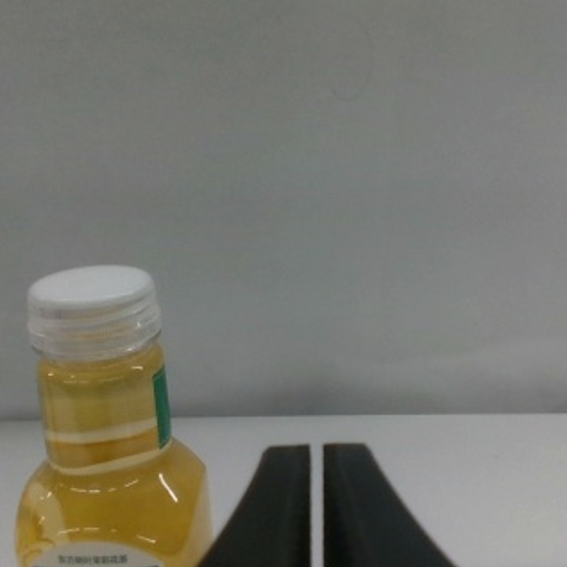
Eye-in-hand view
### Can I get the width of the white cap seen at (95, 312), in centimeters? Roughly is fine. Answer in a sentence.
The real-world width of the white cap seen at (95, 312) is close to 4 centimeters.

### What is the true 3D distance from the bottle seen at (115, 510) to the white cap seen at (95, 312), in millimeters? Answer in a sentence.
Measured in 3D, the distance from the bottle seen at (115, 510) to the white cap seen at (95, 312) is 62 millimeters.

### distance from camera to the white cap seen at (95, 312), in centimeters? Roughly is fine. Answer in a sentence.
The white cap seen at (95, 312) sits 23 centimeters from the camera.

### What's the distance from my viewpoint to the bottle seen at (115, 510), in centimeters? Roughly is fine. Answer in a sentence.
From the lens, the bottle seen at (115, 510) is about 25 centimeters away.

